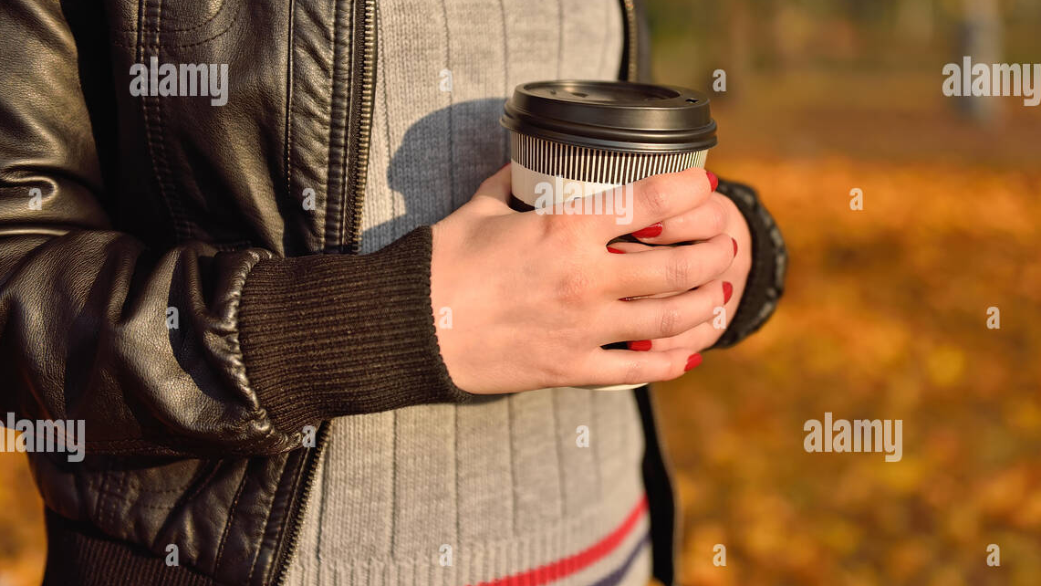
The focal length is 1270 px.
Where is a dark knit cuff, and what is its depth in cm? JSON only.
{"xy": [345, 334], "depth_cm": 53.3}
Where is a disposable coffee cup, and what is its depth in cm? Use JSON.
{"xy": [600, 142], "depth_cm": 54.3}
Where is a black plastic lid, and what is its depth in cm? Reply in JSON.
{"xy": [611, 114], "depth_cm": 54.2}
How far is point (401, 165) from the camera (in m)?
0.609
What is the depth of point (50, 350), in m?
0.526
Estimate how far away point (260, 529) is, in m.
0.577
